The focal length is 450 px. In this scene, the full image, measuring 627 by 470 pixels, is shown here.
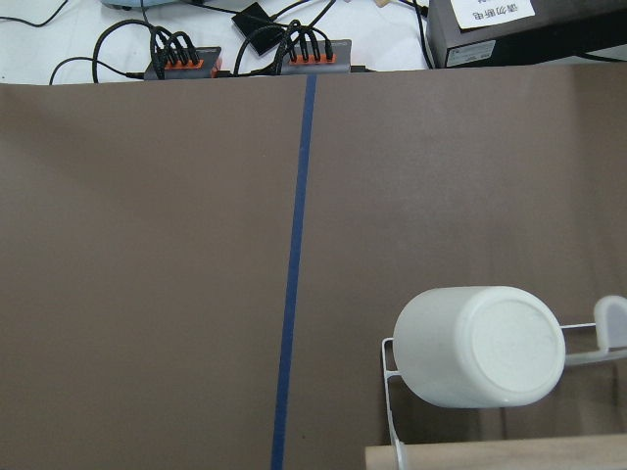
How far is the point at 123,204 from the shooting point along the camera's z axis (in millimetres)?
458

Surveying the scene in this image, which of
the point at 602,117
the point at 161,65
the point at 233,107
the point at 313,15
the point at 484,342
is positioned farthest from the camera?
the point at 313,15

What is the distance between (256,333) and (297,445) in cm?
9.7

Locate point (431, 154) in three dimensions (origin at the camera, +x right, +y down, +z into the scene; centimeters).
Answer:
(10.8, -7.4, 42.1)

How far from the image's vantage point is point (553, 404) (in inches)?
13.66

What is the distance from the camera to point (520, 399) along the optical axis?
214 millimetres

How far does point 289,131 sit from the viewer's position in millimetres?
451

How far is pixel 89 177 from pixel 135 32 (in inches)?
11.59

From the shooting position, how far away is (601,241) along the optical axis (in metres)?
0.38

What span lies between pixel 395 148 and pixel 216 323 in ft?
0.76

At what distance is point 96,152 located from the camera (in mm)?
480

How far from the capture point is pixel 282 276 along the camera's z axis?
411 mm

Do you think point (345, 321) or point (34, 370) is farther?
point (34, 370)

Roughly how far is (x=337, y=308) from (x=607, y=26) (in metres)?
0.43

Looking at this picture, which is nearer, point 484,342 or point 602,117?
point 484,342

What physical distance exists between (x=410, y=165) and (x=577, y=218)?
148 mm

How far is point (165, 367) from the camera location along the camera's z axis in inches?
15.91

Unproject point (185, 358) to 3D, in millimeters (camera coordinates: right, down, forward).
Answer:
(-115, 112, 403)

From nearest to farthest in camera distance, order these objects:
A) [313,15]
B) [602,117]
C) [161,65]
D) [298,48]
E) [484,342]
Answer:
[484,342]
[602,117]
[161,65]
[298,48]
[313,15]

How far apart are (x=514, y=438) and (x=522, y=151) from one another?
24.1 cm

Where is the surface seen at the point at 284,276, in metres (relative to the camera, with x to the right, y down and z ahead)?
(-0.027, 0.039, 0.410)

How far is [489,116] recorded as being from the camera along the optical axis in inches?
16.61

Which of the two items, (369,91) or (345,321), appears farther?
(369,91)
